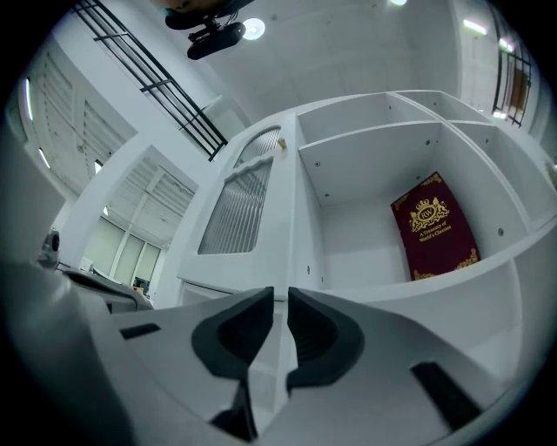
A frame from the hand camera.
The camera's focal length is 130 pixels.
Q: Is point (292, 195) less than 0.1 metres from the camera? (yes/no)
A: No.
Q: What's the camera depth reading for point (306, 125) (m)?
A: 0.500
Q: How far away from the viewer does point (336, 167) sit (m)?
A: 0.337
